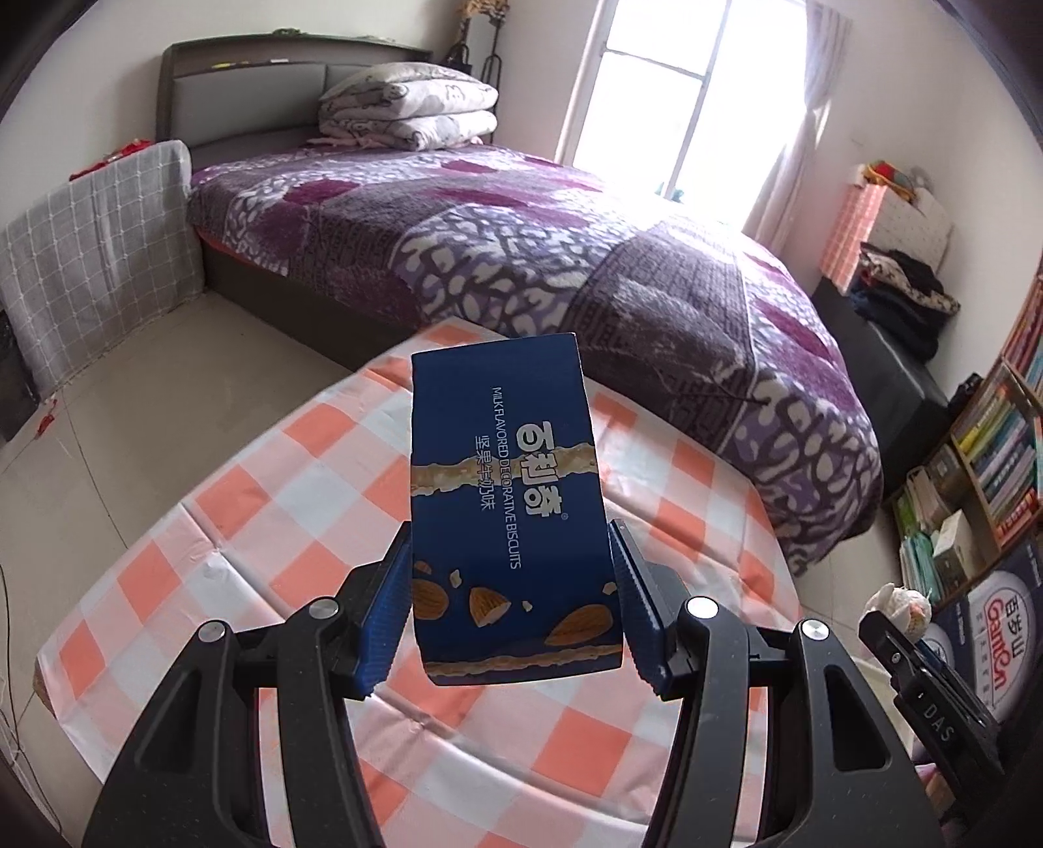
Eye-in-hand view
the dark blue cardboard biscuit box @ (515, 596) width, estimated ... 5.1 centimetres
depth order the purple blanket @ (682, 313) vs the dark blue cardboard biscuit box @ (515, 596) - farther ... the purple blanket
